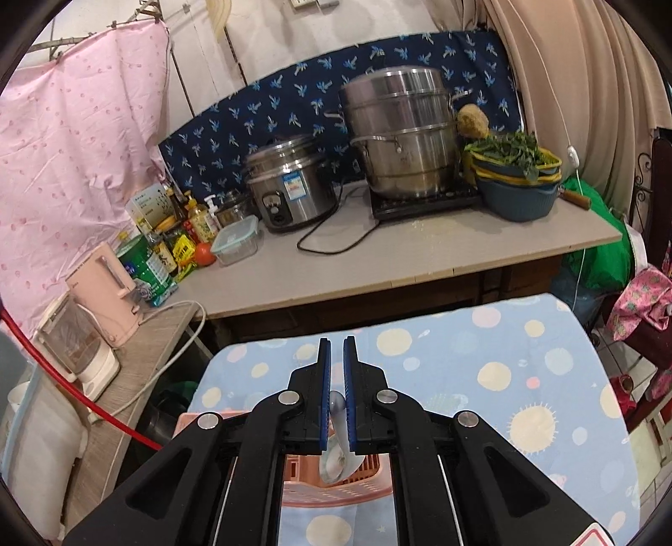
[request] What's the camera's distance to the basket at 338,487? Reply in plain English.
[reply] About 154 mm from the camera.
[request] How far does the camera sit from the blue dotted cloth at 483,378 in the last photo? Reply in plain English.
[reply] It's 286 mm away.
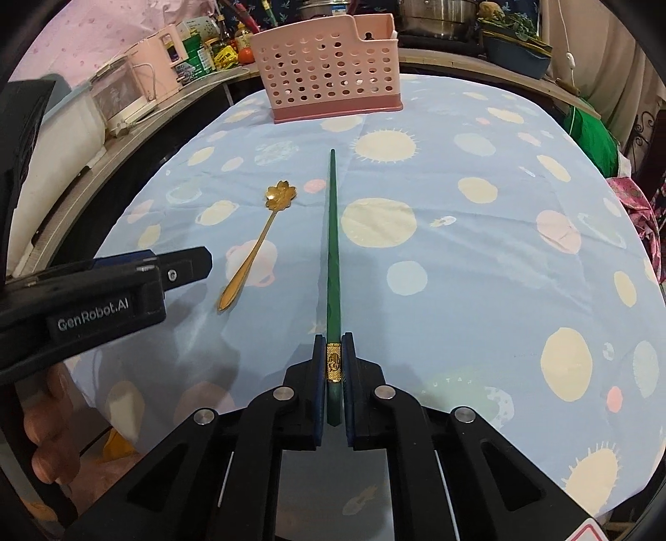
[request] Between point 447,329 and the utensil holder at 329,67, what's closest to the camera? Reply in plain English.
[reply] Going with point 447,329.
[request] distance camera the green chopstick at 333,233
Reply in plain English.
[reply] That's 172 mm.
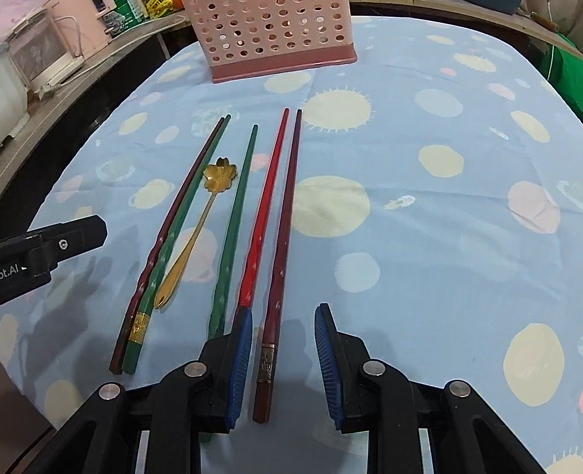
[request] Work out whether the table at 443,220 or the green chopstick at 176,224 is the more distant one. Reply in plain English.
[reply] The green chopstick is the farther one.
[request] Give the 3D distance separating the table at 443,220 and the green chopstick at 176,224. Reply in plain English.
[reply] It's about 180 mm.
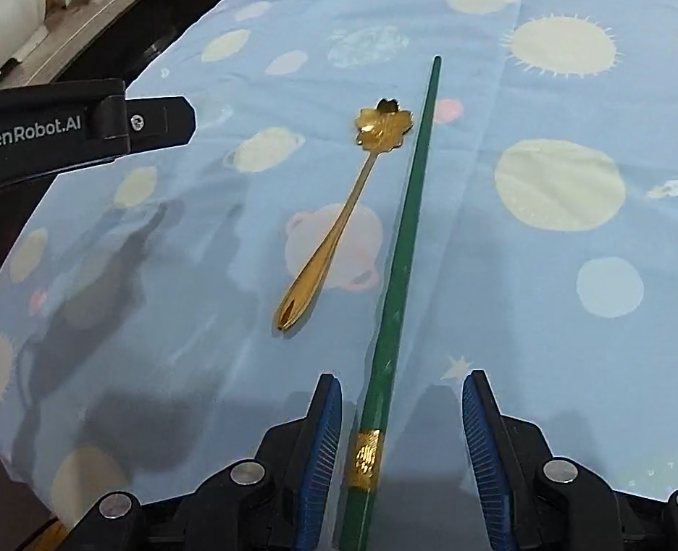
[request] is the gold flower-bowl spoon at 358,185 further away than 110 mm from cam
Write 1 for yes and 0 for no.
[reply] 1
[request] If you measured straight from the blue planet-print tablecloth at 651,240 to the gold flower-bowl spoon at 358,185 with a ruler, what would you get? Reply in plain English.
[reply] Around 125 mm, point to point.
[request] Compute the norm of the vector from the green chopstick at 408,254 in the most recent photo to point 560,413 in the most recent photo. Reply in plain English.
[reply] That's roughly 79 mm.
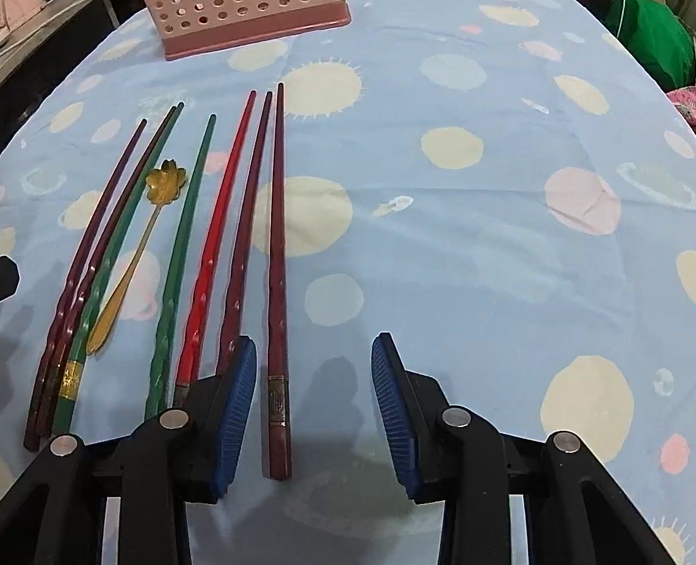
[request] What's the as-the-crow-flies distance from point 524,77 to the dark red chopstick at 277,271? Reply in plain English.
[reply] About 225 mm, straight-line.
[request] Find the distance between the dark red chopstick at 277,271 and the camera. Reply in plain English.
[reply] Somewhere near 169 mm.
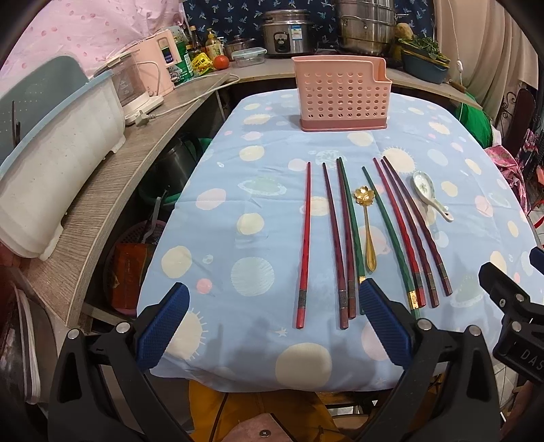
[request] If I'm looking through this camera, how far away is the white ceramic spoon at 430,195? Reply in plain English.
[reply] About 246 mm.
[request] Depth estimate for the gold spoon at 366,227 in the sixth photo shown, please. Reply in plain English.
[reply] It's roughly 239 mm from the lens.
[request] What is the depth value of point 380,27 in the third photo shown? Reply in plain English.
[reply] Maybe 370 mm.
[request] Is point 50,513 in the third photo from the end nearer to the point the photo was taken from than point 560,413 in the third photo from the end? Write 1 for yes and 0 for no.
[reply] 0
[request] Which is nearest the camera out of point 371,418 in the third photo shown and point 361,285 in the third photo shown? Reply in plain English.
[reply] Going with point 371,418 in the third photo shown.
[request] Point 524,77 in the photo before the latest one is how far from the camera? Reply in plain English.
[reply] Somewhere near 227 mm.
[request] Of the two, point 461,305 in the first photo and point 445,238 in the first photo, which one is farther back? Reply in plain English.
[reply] Point 461,305 in the first photo.
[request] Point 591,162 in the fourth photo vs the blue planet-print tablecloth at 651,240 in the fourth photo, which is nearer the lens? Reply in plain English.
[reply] The blue planet-print tablecloth at 651,240 in the fourth photo, I think.
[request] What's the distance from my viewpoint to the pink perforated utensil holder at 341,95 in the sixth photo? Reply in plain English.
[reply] Around 318 mm.
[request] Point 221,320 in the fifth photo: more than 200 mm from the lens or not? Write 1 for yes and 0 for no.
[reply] 0
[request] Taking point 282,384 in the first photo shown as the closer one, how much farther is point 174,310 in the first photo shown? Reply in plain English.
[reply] I'd say 171 mm.
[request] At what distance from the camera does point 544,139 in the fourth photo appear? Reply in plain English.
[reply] About 178 mm from the camera.
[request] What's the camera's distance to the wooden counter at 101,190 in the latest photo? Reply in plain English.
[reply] About 272 mm from the camera.
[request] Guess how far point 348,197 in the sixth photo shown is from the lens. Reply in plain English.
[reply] About 268 mm from the camera.
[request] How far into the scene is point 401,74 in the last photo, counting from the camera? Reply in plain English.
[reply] Depth: 576 mm.
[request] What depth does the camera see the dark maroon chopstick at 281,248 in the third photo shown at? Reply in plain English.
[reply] I'd estimate 169 mm.
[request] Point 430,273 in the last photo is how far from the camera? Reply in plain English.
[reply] 182 mm or so.
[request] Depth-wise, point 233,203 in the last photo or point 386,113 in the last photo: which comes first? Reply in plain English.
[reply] Looks like point 233,203 in the last photo.
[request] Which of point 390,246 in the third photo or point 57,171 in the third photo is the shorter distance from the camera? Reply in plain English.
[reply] It looks like point 390,246 in the third photo is nearer.
